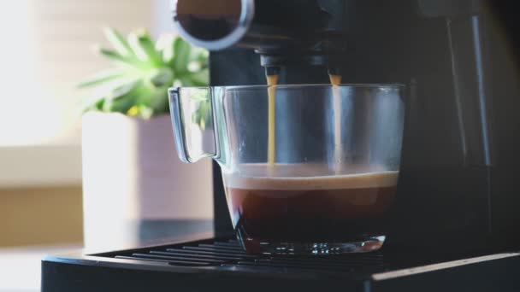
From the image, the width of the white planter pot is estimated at 9 cm.
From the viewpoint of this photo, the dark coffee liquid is 53 cm away.
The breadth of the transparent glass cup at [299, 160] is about 7 cm.
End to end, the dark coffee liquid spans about 6 cm.
